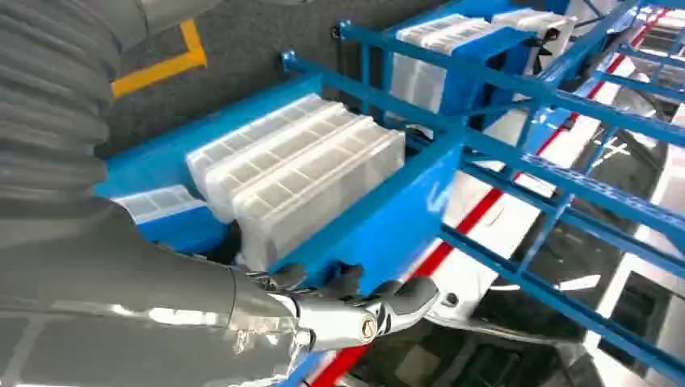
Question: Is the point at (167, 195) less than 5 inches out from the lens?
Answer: yes

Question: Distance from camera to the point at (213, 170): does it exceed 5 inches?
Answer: no

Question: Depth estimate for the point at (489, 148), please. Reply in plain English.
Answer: I'd say 2.0 inches.

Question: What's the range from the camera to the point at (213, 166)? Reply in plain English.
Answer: 2.1 inches.

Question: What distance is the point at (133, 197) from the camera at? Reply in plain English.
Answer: 2.1 inches or so.

